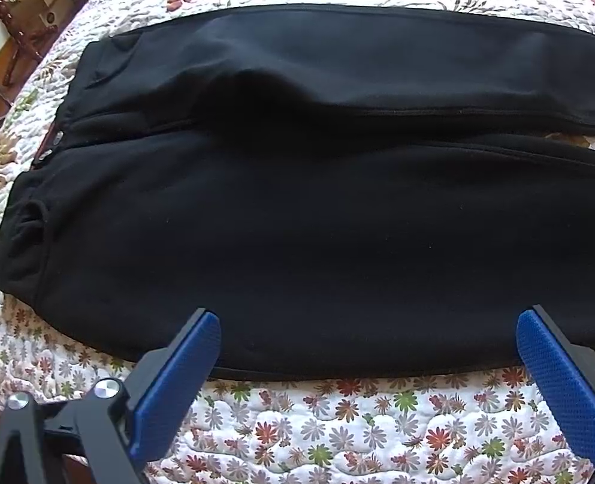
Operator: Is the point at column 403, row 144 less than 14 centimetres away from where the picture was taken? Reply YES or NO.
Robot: NO
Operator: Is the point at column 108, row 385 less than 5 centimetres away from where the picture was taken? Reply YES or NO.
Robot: NO
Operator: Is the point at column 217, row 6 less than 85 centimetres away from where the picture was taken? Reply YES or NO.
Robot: YES
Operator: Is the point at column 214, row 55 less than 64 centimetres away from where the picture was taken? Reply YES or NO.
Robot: YES
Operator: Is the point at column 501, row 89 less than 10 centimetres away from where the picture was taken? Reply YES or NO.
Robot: NO
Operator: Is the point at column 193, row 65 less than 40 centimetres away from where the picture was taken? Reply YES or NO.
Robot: YES
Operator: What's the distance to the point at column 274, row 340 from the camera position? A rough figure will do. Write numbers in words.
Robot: twenty-two centimetres
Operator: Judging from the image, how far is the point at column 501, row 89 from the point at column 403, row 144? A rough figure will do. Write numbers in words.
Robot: ten centimetres
